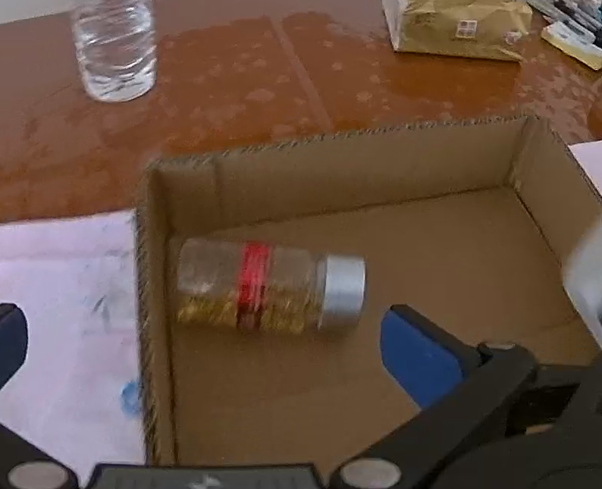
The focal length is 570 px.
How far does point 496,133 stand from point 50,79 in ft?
1.209

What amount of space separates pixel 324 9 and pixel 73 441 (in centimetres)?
46.3

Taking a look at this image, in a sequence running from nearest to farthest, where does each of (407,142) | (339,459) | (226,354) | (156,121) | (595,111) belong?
(339,459) → (226,354) → (407,142) → (156,121) → (595,111)

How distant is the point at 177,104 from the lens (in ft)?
1.428

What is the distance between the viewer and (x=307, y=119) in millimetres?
433

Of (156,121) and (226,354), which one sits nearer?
(226,354)

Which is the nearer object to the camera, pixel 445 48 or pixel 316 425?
pixel 316 425

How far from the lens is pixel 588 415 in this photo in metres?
0.076

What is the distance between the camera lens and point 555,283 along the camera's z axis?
33.0 centimetres

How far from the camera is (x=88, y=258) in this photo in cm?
33.1

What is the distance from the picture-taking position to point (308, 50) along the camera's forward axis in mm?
494

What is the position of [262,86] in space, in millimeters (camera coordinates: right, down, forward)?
(-30, -130, 454)

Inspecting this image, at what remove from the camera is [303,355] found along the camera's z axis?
294mm

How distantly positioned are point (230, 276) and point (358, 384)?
3.45 inches

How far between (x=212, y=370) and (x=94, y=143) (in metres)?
0.215

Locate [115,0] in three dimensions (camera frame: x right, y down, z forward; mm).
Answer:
(-130, -175, 362)

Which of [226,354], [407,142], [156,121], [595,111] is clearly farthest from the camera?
[595,111]

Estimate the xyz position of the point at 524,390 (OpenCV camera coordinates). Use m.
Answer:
(0.039, 0.026, 0.091)

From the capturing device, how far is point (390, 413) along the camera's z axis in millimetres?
278

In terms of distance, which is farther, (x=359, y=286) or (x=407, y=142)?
(x=407, y=142)

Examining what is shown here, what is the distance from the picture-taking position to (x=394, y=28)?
0.486 metres

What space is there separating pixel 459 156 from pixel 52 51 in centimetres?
38.0

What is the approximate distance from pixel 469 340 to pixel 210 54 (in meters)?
0.333
